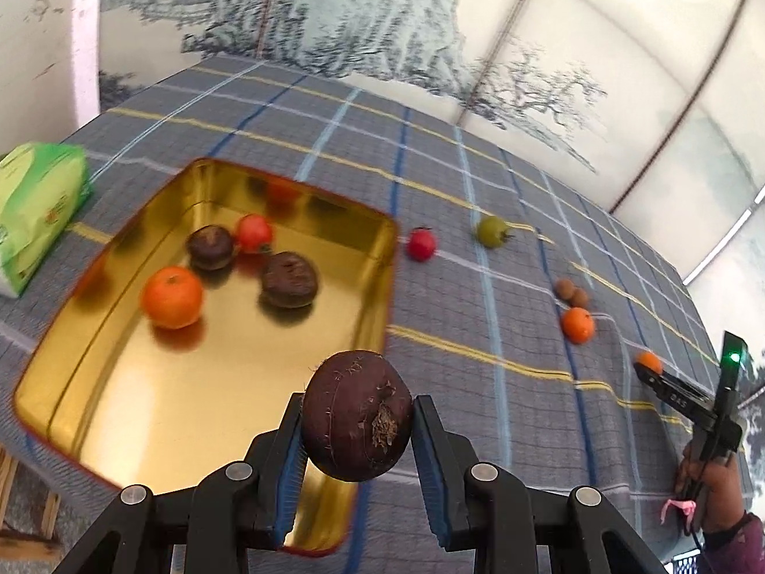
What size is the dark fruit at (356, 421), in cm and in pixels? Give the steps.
True size ≈ 4.0 cm
Endpoints: (356, 350), (356, 481)
Size in pixels = 481 - 350 = 131 px
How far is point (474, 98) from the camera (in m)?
0.677
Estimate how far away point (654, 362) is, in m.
0.329
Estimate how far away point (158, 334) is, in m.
0.206
